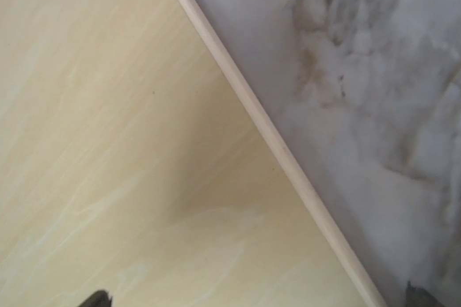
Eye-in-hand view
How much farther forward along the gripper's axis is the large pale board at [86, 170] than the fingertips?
I'd say 6.0cm.

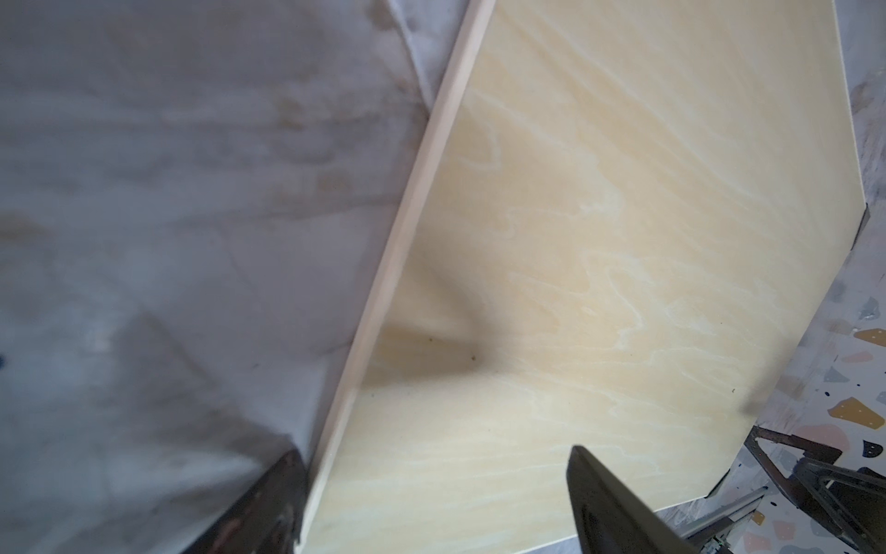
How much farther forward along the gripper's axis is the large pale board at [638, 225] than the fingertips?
I'd say 6.0cm.

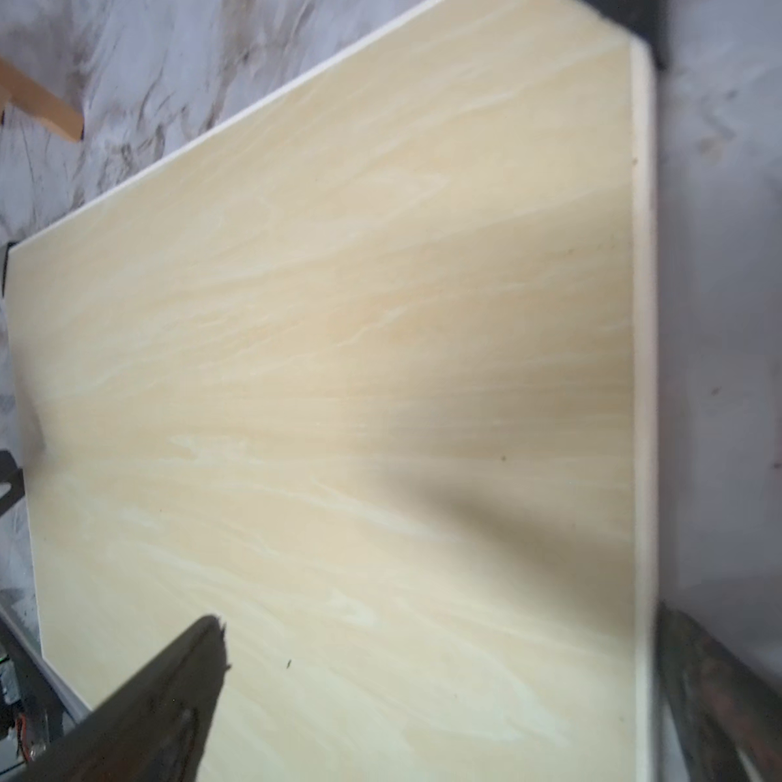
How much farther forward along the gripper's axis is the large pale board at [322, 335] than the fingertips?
I'd say 7.3cm.

